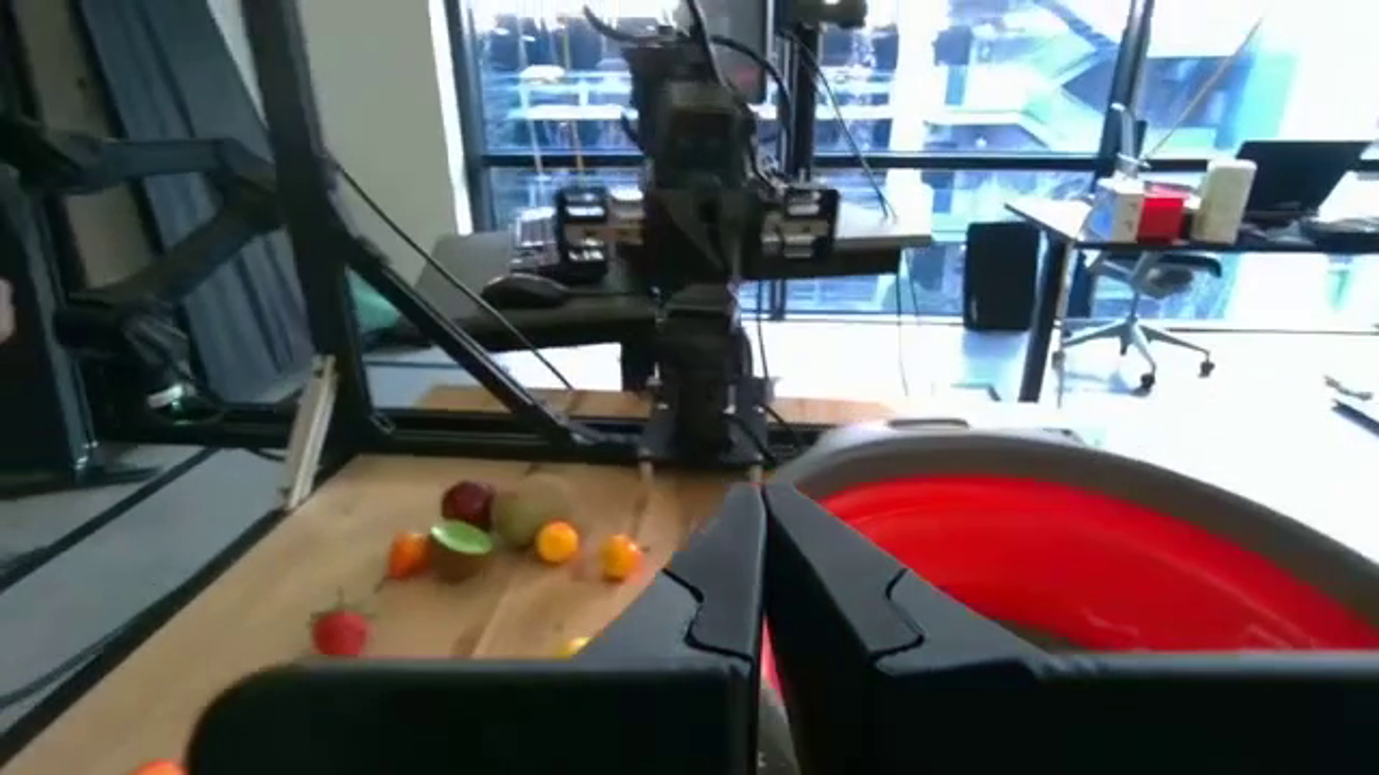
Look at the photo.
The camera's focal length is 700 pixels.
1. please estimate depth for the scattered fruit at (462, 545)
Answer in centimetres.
Estimated at 52.2 cm.
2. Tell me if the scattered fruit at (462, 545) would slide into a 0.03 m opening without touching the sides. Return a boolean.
false
